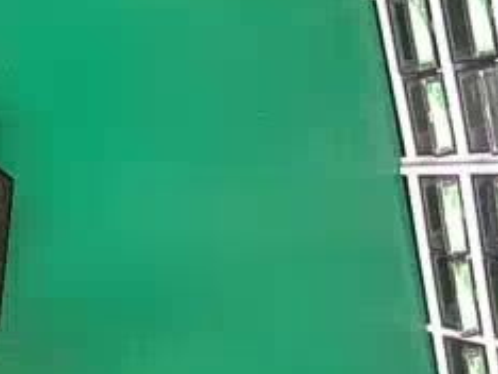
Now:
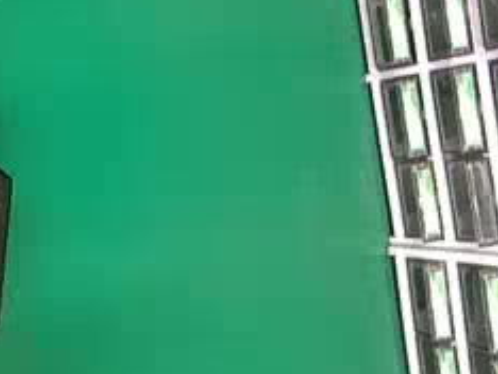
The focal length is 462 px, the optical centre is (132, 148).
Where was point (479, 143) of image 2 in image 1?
[491, 48]
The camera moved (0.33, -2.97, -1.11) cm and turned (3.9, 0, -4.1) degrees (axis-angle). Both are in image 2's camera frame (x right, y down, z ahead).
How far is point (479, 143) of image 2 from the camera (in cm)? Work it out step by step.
In image 1: (491, 48)
Lens distortion: too large to triangulate
Estimated depth ≈ 37.6 cm
